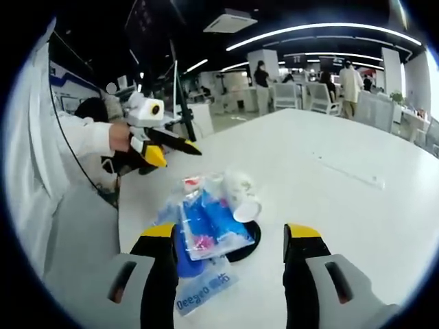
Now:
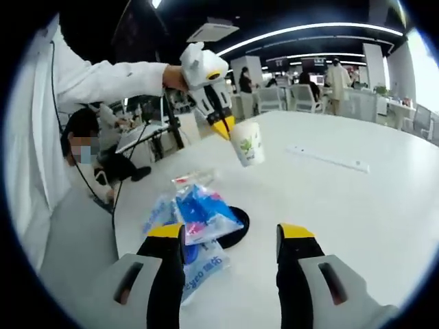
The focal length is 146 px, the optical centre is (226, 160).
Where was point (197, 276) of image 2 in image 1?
[202, 291]
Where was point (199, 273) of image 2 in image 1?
[205, 288]
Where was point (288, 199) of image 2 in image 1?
[302, 213]
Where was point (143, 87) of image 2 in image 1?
moved
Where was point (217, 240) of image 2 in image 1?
[226, 255]
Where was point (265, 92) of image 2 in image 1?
[281, 87]
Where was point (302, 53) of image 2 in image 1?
[321, 51]
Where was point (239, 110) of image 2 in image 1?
[254, 103]
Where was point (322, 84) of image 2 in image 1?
[338, 85]
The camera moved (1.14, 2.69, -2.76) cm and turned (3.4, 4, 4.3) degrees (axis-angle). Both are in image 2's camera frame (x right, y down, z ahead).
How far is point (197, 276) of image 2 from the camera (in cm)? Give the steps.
Match in image 1: (202, 291)
Lens distortion: too large to triangulate
Depth by eye ≈ 14.2 cm
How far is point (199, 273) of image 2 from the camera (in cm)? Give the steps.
Match in image 1: (205, 288)
Lens distortion: too large to triangulate
Depth by eye ≈ 14.7 cm
